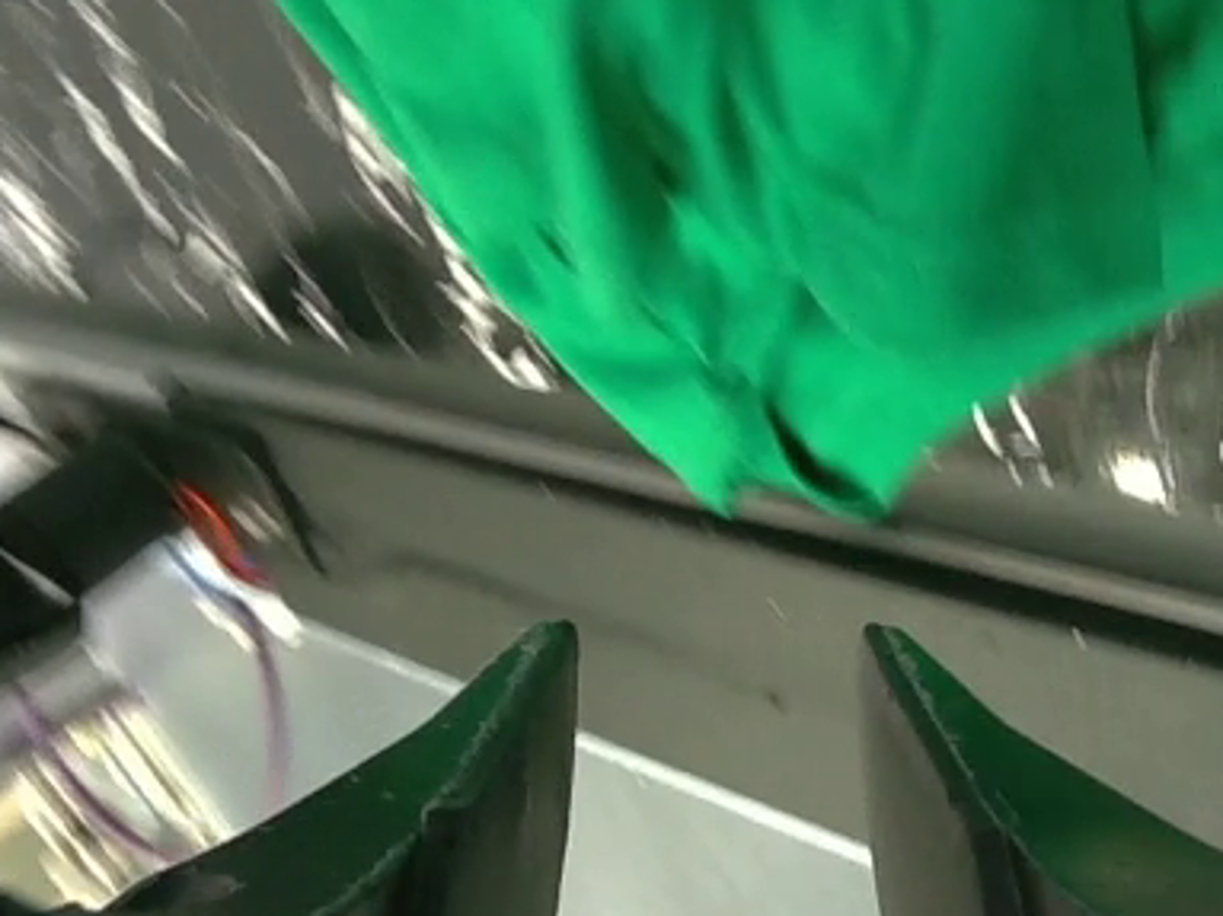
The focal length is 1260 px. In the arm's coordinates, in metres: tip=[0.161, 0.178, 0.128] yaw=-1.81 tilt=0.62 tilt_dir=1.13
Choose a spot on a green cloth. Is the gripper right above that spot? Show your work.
Green cloth: pixel (838, 52)
Where the gripper would land: (966, 362)
Gap right in the image ≈ -0.040 m
Gap up in the image ≈ 0.028 m
Image right, in the arm's axes = (cos(yaw), sin(yaw)) = (cos(-1.81), sin(-1.81)) = (-0.237, -0.972)
Image up, in the arm's axes = (-sin(yaw), cos(yaw)) = (0.972, -0.237)
Move = gap right × image right + gap up × image up = -0.040 × (-0.237, -0.972) + 0.028 × (0.972, -0.237) = (0.037, 0.032) m
Target = tip + move = (0.161, 0.178) + (0.037, 0.032) = (0.198, 0.210) m
Distance to move = √(0.037² + 0.032²) = 0.049 m
Lined up (within 0.02 m)? 0.049 ≥ 0.02, so no
